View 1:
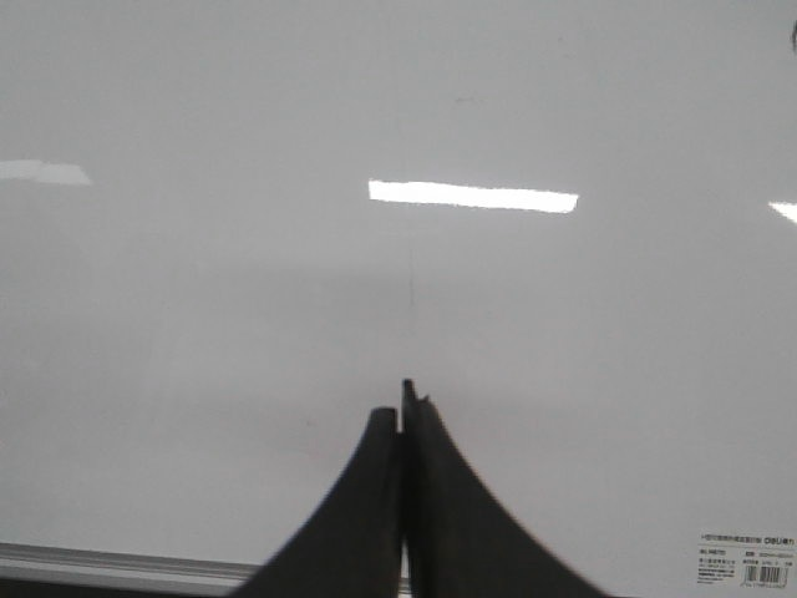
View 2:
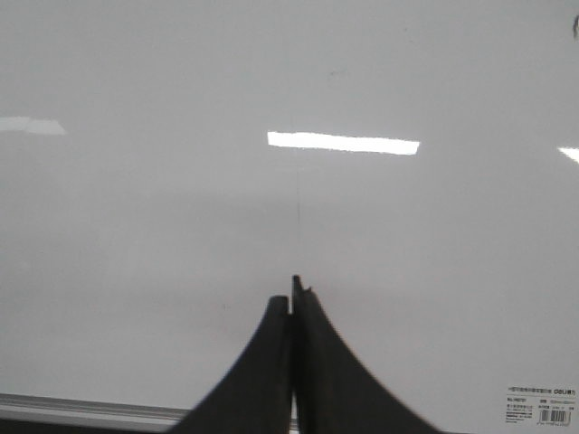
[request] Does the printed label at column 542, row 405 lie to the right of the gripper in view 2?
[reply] Yes.
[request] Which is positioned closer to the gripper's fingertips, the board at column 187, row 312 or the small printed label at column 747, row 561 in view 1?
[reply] board
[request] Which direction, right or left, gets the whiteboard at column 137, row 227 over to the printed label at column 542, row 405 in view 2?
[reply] right
